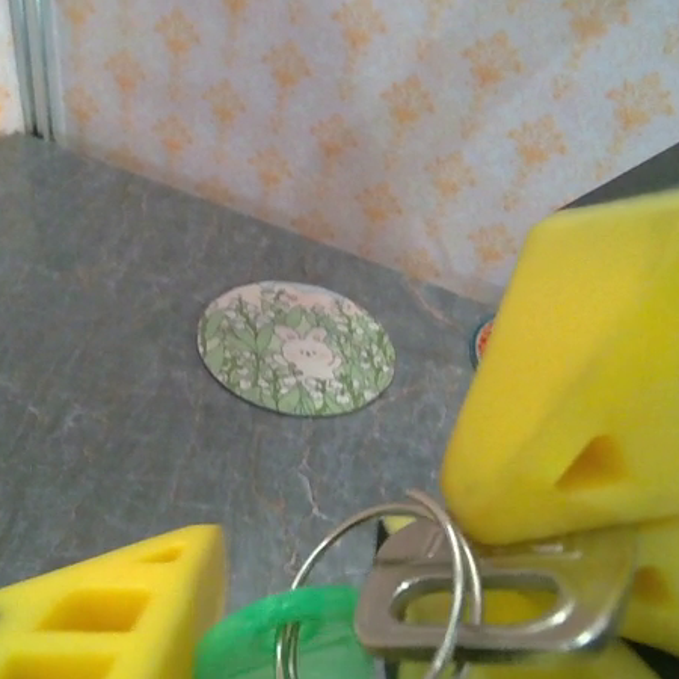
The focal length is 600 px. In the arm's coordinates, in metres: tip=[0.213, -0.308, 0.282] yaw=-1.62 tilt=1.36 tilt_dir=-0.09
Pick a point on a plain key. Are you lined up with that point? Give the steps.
Plain key: pixel (482, 608)
Where the gripper would land if lowered straight down: below the image
Gap right in the image ~ 0.016 m
Gap up in the image ~ -0.020 m, ignoring height (the point only appears above the landing spot because of the viewpoint)
Image right, in the arm's axes = (cos(yaw), sin(yaw)) = (cos(-1.62), sin(-1.62)) = (-0.049, -0.999)
Image up, in the arm's axes = (-sin(yaw), cos(yaw)) = (0.999, -0.049)
Move = gap right * image right + gap up * image up = 0.016 * (-0.049, -0.999) + (-0.020) * (0.999, -0.049) = (-0.021, -0.015) m
Goal = tip + move = (0.213, -0.308) + (-0.021, -0.015) = (0.192, -0.323) m
Length of the move = sqrt((-0.021)**2 + (-0.015)**2) = 0.026 m
Lined up (within 0.02 m)? 0.026 >= 0.02, so no
